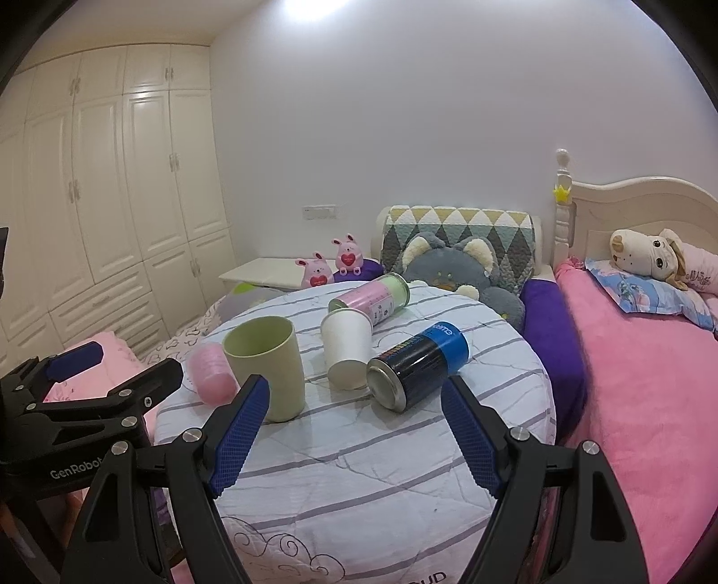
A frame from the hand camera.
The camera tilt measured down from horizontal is 23°.
